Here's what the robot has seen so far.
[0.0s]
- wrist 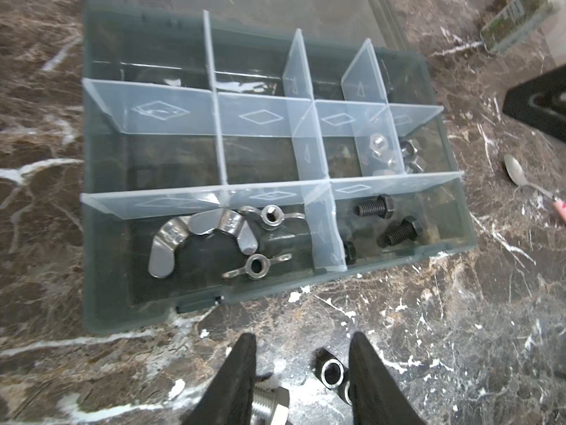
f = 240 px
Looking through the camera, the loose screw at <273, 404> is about 168 mm away.
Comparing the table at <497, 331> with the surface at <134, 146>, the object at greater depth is the table at <497, 331>.
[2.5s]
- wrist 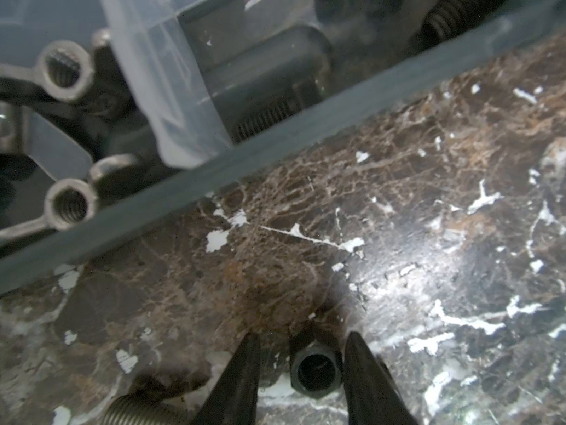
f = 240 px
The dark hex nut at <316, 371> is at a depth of 96 mm.
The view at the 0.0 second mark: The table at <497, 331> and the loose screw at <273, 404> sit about 267 mm from each other.
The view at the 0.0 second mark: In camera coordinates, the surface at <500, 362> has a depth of 246 mm.
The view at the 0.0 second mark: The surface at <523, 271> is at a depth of 284 mm.
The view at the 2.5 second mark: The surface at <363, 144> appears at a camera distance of 94 mm.
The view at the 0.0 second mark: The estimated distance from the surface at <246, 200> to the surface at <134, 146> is 101 mm.
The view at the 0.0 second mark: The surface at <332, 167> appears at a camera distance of 244 mm.
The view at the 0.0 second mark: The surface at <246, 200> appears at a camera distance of 180 mm.
